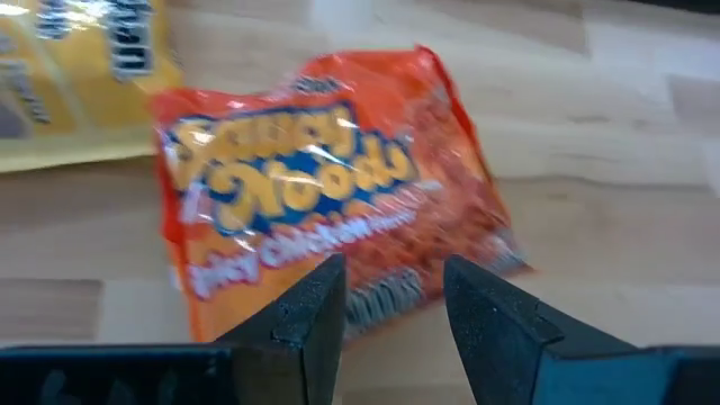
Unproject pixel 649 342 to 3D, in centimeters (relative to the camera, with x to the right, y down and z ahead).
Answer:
(14.8, 7.0, 18.6)

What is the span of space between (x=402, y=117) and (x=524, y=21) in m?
0.139

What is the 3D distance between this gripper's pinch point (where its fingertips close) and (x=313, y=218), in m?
0.036

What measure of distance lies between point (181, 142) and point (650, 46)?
0.290 meters

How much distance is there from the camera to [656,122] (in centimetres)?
22.4

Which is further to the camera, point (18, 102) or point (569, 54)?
point (569, 54)

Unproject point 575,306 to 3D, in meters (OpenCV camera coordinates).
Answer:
(0.108, 0.051, 0.183)

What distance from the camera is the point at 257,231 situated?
4.81 inches

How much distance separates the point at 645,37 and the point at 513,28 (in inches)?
3.86

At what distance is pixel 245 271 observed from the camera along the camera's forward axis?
11.9 cm

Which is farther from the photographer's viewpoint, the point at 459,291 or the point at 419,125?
the point at 419,125

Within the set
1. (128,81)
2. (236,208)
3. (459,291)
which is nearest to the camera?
(459,291)

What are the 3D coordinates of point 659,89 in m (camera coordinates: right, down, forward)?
(0.190, -0.075, 0.231)

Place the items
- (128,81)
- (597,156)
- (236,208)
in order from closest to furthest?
(236,208) → (128,81) → (597,156)

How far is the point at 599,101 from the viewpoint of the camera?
21.9cm

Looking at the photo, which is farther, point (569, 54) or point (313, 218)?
point (569, 54)

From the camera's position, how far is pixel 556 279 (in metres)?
0.185

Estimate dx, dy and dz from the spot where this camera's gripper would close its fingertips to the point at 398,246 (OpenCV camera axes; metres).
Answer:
(0.003, -0.004, 0.024)

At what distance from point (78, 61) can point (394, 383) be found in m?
0.182

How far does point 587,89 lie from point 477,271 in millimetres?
189

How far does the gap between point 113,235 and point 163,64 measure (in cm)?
7.4

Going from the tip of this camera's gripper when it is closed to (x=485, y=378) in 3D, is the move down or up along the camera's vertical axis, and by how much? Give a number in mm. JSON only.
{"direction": "down", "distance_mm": 18}

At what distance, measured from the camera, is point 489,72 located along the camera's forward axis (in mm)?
209

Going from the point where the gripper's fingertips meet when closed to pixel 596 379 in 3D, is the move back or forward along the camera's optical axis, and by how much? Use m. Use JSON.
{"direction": "back", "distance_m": 0.064}

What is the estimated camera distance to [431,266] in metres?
0.136

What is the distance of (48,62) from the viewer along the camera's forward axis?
136mm

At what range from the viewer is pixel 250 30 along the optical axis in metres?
0.187
